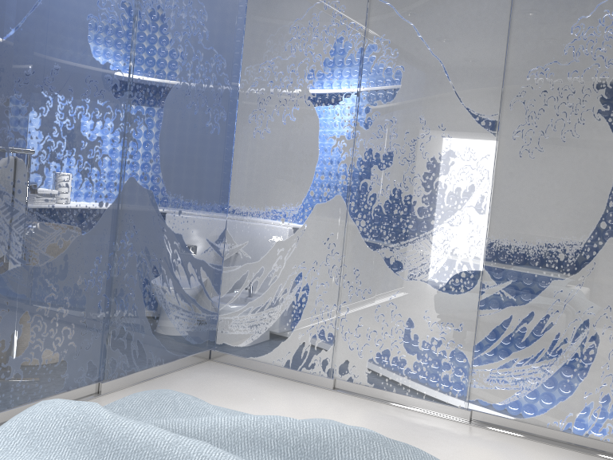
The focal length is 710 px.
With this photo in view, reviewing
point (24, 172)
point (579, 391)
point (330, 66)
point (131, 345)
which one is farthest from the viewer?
point (330, 66)

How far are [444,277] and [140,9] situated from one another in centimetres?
228

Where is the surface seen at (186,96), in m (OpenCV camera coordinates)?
(-0.73, -0.82, 4.28)

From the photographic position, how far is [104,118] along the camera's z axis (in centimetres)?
371

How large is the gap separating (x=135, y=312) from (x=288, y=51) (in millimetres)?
1901

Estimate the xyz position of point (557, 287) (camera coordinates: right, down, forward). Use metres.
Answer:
(1.37, 0.31, 3.88)

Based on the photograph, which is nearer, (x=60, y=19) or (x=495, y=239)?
(x=60, y=19)

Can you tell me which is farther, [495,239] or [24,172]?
[495,239]

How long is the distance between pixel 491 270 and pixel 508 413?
2.64 feet

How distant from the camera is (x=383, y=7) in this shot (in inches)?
167

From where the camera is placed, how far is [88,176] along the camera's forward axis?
367 centimetres

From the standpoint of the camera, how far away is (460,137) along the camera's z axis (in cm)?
407

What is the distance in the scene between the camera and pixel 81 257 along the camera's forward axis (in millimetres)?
3698

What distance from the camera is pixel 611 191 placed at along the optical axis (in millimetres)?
3741

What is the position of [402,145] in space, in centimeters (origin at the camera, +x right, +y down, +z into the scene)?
(58, -51, 423)

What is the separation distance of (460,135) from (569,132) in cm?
59

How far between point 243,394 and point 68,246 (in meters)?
1.37

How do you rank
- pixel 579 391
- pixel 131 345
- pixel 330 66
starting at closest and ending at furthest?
pixel 579 391 → pixel 131 345 → pixel 330 66

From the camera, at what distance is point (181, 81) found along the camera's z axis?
4.21m

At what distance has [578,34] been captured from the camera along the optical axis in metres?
3.79

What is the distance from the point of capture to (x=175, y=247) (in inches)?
172

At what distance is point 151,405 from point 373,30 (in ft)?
9.10

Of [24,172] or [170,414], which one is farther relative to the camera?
[24,172]
